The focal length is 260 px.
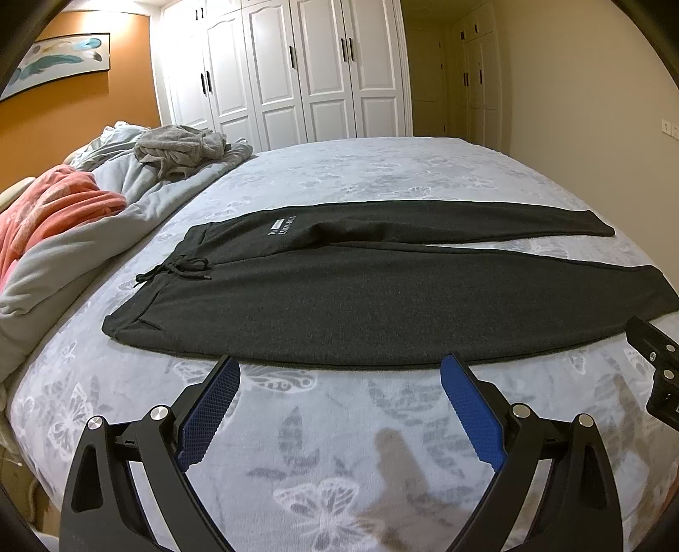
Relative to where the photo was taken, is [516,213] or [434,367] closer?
[434,367]

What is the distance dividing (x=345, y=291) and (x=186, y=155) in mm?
1162

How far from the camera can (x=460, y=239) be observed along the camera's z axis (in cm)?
34.2

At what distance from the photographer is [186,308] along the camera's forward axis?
28.3cm

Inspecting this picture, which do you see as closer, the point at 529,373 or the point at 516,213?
the point at 529,373

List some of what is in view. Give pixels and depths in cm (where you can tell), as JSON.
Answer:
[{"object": "bed", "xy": [382, 446], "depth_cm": 15.5}, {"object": "coral blanket", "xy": [55, 203]}, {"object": "drawstring", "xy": [178, 270], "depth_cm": 35.4}]

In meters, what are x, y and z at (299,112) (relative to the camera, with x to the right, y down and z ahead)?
(-0.333, -1.418, 1.797)

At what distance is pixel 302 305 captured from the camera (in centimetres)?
27.3

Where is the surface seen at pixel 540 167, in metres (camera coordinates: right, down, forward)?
(1.861, -1.106, 1.735)

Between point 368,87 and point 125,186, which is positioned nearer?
point 125,186

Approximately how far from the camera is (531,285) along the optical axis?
0.833 feet

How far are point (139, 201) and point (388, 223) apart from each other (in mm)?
792

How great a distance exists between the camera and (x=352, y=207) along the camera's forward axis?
18.19 inches

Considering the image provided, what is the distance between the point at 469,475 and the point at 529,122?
286.3 cm

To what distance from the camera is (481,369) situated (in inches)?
7.45

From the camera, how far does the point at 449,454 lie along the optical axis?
141 mm

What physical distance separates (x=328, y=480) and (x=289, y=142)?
2.307 metres

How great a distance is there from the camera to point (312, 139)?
6.408ft
